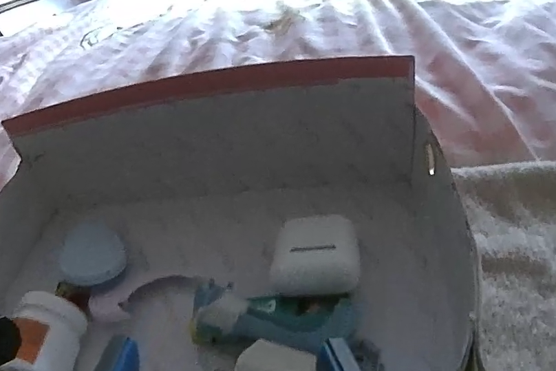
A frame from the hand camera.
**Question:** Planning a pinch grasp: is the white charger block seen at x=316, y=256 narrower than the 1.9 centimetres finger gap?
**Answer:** No

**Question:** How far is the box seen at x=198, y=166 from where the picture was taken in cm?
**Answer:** Close to 27.5 centimetres.

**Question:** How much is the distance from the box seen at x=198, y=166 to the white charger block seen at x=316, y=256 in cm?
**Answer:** ~11.7 centimetres

